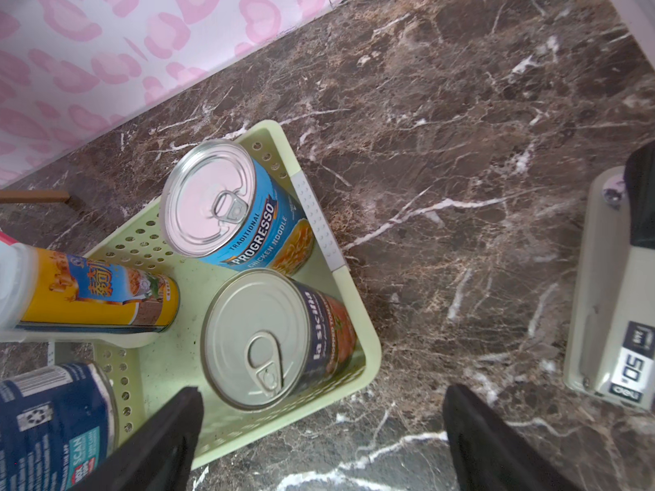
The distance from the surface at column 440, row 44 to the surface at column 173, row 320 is 41.4 cm.
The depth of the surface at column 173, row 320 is 32.0 cm.
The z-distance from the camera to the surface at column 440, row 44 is 29.5 cm.
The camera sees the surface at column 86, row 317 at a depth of 23.7 cm.
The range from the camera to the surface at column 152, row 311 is 29.1 cm.
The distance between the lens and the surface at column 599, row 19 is 24.7 cm.
